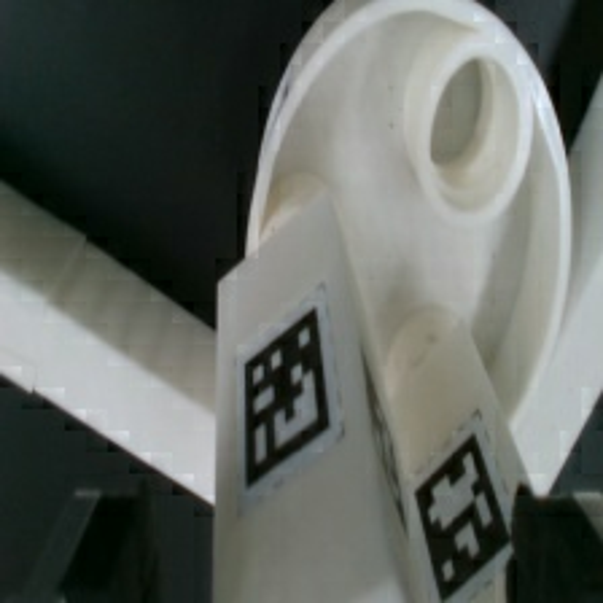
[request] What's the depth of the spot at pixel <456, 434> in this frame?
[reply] 12.4 centimeters.
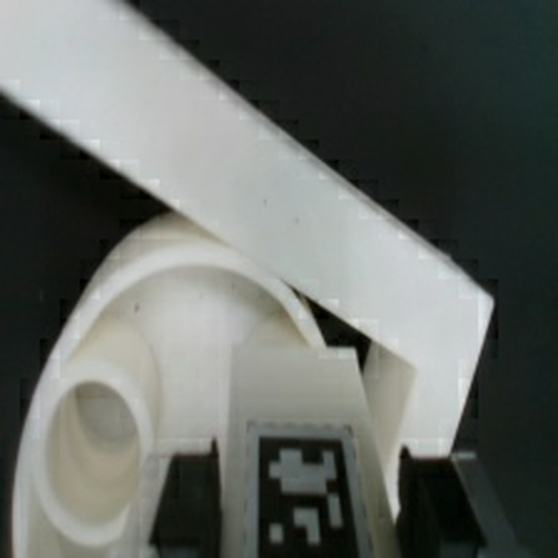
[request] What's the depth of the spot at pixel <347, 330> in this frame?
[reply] 15.1 centimeters.
